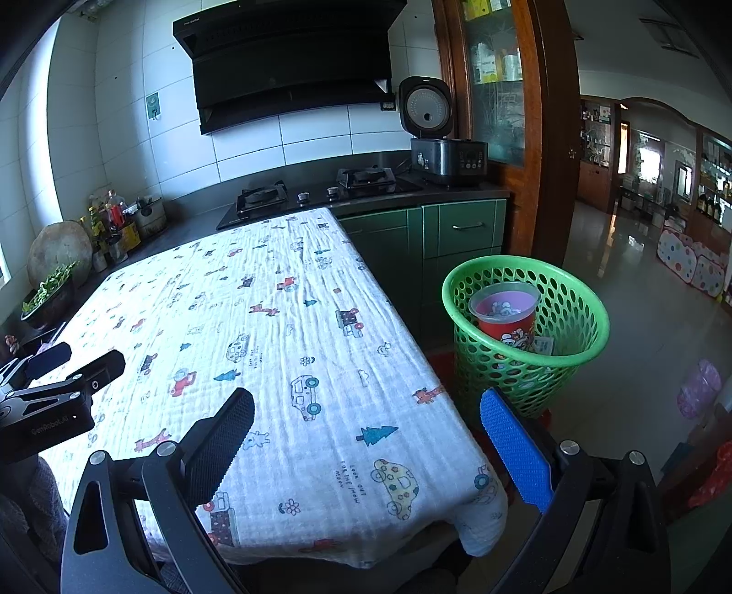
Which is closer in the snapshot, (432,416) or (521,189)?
(432,416)

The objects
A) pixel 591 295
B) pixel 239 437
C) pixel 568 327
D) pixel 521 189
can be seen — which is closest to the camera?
pixel 239 437

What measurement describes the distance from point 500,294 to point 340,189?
842mm

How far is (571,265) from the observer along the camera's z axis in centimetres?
182.7

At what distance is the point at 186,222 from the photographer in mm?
1010

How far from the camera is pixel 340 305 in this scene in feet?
1.16

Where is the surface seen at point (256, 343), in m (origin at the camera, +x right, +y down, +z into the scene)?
(-0.125, 0.039, 0.308)

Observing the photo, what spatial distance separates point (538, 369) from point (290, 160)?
1.28 m

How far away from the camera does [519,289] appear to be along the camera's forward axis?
319mm

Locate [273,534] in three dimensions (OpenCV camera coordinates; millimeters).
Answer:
(-62, 153, 138)

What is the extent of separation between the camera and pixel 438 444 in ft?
0.62

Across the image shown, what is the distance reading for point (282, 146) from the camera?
43.15 inches

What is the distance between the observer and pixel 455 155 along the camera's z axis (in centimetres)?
87.1

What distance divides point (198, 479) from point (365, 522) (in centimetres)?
13.5

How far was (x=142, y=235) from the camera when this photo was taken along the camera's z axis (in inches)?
34.98

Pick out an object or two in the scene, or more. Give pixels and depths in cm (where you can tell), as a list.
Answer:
- pale lid (503, 311)
- open tiled floor (641, 297)
- green perforated basket (573, 314): 38.1 cm
- gas stove (316, 194): 97.9 cm
- rice cooker (439, 139)

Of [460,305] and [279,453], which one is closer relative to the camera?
[279,453]

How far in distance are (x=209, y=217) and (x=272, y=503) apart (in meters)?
1.15
